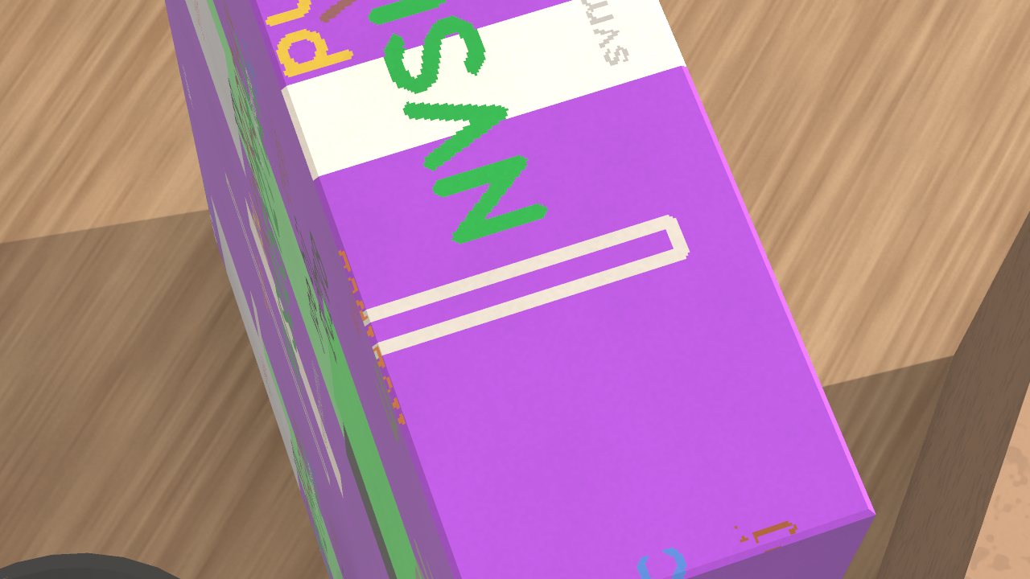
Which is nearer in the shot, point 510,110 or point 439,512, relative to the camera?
point 439,512

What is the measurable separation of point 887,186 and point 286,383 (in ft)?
0.66

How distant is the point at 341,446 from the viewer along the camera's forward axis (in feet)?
1.41

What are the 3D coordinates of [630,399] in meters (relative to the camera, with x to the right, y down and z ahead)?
(0.014, 0.014, 0.315)

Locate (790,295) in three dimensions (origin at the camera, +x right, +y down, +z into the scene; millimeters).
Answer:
(72, 2, 653)

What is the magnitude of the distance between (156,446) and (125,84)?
0.10m

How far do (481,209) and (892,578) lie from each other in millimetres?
265

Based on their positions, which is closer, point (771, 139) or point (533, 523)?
point (533, 523)

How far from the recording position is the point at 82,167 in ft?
2.17

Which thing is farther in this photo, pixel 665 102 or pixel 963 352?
pixel 963 352

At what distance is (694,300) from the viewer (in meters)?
0.32

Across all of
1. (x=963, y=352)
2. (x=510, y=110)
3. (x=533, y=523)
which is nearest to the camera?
(x=533, y=523)

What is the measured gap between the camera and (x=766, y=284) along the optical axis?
0.32m

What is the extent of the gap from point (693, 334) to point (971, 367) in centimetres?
25.7

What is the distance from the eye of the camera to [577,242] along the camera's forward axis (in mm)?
323

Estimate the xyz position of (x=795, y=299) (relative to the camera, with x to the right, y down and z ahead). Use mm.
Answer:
(73, 3, 652)

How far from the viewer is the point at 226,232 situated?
586 mm

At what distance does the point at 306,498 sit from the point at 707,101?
0.16m

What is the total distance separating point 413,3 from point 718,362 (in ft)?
0.21

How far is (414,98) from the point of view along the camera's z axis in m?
0.33

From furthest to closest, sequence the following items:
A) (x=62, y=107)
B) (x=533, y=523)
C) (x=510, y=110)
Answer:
1. (x=62, y=107)
2. (x=510, y=110)
3. (x=533, y=523)

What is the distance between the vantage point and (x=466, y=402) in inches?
12.36

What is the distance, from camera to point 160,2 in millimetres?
681
